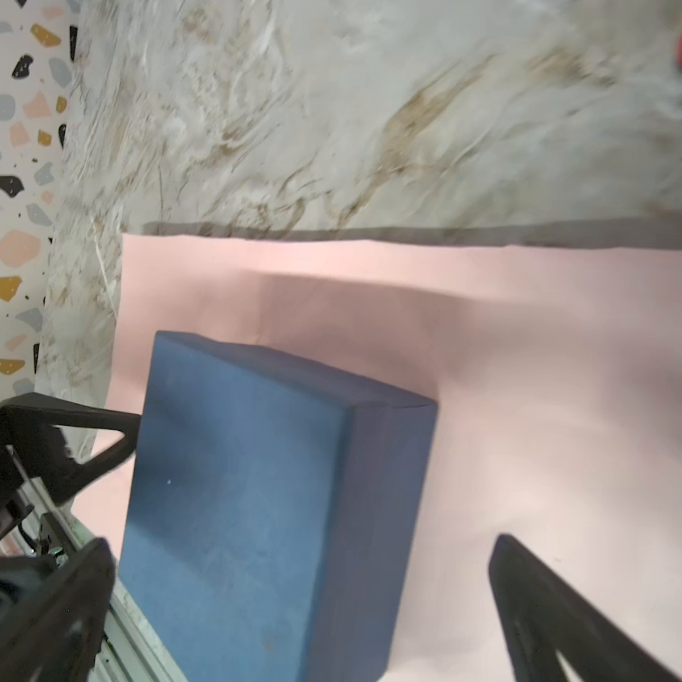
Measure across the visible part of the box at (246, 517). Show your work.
Actual size ≈ 14.2 cm
Edges: (130, 497), (410, 546)
Size in pixels = √((410 − 130)² + (546 − 497)²) = 284 px
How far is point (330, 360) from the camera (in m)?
0.22
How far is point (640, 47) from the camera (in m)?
0.14
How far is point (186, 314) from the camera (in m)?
0.32
